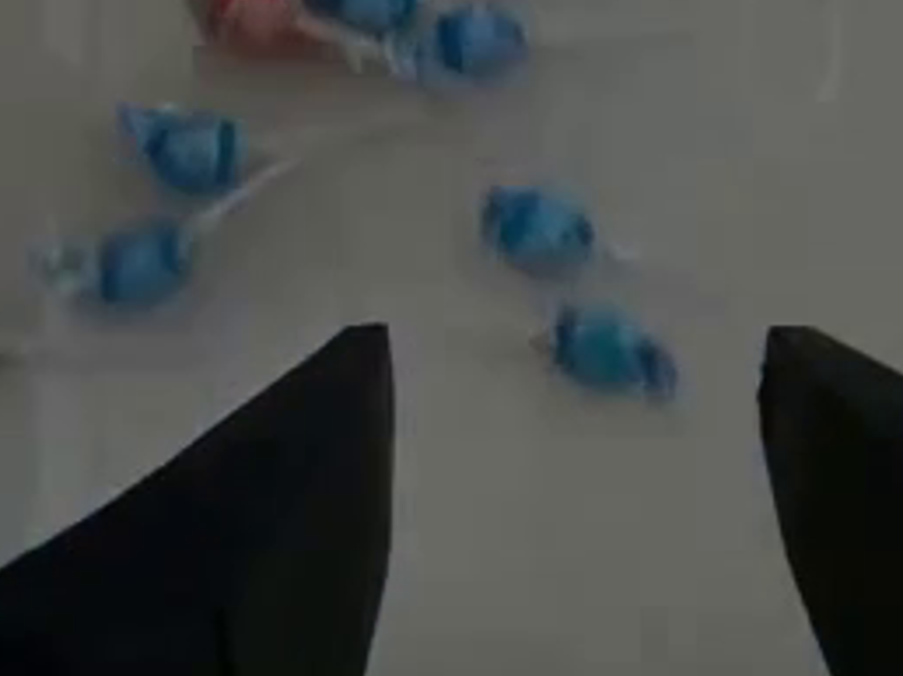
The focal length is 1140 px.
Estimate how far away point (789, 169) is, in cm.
34.0
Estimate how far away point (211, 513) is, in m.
0.07
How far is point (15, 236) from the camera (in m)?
0.32
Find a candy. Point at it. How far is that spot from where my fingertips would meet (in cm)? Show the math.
Where the fingertips would meet: at (592, 372), depth ≈ 10.9 cm
Candy: at (600, 348), depth ≈ 29.8 cm
Forward = object depth - fingertip depth = 29.8 - 10.9 = 18.9 cm
Right of the fingertips ≈ 2.1 cm
Down from the fingertips ≈ 2.6 cm
Straight-line distance = √(forward² + right² + down²) = √(18.9² + 2.1² + 2.6²) = 19.2 cm
